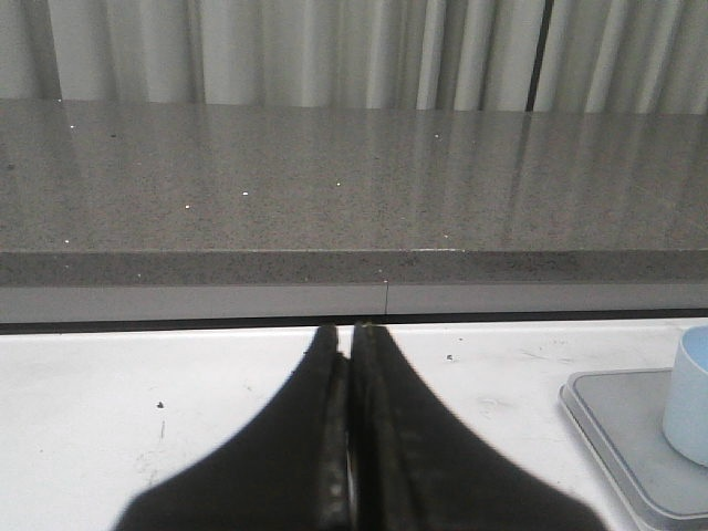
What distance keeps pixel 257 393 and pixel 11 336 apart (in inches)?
10.60

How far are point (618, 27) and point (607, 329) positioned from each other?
29.27 inches

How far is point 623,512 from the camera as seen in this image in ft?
1.304

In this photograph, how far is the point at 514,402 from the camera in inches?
19.67

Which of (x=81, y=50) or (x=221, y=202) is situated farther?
(x=81, y=50)

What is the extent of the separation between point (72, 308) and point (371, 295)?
12.13 inches

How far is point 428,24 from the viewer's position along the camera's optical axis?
3.465 ft

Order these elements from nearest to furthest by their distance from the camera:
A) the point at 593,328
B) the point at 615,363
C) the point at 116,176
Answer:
the point at 615,363
the point at 593,328
the point at 116,176

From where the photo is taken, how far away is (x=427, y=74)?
1097 mm

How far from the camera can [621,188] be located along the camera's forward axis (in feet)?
2.438

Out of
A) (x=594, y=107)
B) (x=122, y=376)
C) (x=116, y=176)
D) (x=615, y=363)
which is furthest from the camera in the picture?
(x=594, y=107)

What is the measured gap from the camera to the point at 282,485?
0.062 metres

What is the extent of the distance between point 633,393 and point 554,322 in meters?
0.160

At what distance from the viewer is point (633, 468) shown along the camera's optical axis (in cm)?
39.1

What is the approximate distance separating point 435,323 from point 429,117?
1.883 ft

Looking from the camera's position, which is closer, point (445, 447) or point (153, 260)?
point (445, 447)

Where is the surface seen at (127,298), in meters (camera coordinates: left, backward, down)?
(0.234, -0.561, 0.059)

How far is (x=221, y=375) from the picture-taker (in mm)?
517

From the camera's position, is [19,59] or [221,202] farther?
[19,59]

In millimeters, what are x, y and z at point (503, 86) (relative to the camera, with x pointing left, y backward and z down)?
(-308, -1127, -319)

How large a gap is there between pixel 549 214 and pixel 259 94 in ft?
2.277

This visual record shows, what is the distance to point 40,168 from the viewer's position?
2.380 feet

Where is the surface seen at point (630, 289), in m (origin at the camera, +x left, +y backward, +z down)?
(-0.307, -0.611, 0.054)
